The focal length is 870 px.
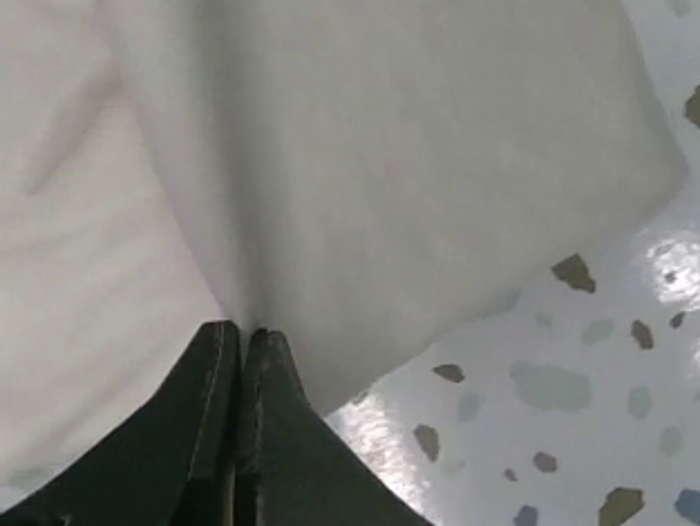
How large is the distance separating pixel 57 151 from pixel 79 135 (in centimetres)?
1.0

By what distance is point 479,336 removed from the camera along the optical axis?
0.301 meters

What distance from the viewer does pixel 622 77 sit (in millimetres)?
286

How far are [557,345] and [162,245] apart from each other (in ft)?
0.459

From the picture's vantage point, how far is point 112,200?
0.999ft

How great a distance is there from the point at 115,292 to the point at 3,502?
0.296ft

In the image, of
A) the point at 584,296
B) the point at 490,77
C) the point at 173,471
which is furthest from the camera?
the point at 584,296

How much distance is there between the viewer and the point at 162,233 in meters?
0.305

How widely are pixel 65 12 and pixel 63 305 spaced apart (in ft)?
0.344

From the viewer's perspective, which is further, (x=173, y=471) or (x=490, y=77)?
(x=490, y=77)

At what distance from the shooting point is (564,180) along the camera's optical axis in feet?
0.927

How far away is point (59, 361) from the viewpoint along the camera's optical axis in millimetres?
312

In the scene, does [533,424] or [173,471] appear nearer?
[173,471]

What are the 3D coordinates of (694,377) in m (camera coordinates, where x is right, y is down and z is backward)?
(0.113, 0.037, -0.298)

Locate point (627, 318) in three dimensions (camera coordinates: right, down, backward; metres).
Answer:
(0.092, 0.018, -0.298)

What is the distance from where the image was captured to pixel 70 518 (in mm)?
72

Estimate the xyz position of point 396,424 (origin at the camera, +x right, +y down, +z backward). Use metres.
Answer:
(0.016, 0.055, -0.306)

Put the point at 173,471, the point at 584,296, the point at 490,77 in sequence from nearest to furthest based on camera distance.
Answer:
the point at 173,471
the point at 490,77
the point at 584,296

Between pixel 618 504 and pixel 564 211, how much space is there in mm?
102

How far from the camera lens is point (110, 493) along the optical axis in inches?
3.15

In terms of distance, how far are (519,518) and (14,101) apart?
0.229m

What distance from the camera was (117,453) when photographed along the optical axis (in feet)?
0.297

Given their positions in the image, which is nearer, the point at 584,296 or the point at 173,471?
the point at 173,471
